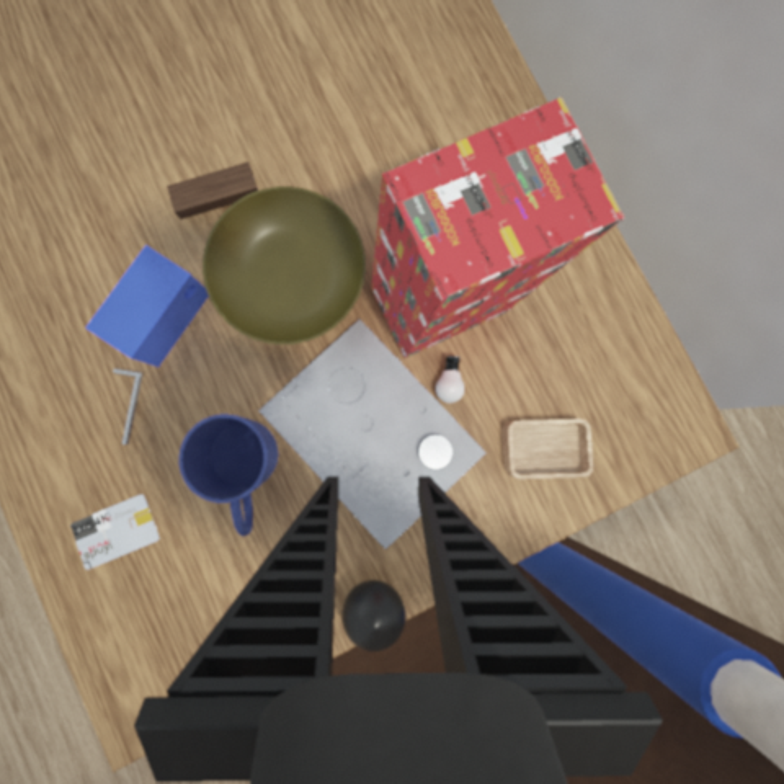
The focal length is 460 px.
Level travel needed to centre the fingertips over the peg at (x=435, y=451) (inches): 3.1in
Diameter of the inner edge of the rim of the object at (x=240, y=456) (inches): 3.0in
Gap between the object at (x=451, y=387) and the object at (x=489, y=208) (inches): 0.7in
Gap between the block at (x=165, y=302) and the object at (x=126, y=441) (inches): 0.5in
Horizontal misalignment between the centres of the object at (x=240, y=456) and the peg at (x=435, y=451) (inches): 8.4in
